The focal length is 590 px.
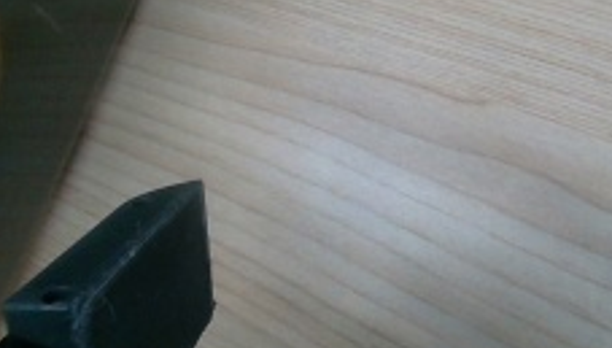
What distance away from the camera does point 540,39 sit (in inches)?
6.51

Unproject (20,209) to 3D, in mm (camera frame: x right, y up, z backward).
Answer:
(-78, -10, -173)

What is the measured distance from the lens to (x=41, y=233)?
6.75 inches

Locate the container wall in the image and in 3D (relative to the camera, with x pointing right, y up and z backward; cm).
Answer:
[82,68], at (-6.8, 3.2, -19.2)

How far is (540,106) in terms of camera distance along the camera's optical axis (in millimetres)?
155

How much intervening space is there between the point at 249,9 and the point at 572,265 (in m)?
0.13

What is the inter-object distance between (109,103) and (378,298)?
10.4cm

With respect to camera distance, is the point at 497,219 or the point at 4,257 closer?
the point at 497,219

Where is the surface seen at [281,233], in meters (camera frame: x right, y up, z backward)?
(-0.006, -0.016, -0.155)

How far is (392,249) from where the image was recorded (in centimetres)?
14.6

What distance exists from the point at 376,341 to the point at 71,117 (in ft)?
0.38

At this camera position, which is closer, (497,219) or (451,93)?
(497,219)

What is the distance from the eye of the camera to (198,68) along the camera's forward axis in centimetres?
18.8

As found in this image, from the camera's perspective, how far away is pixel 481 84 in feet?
0.53

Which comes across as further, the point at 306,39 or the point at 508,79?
the point at 306,39

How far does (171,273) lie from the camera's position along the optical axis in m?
0.09

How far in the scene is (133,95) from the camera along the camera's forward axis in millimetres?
188
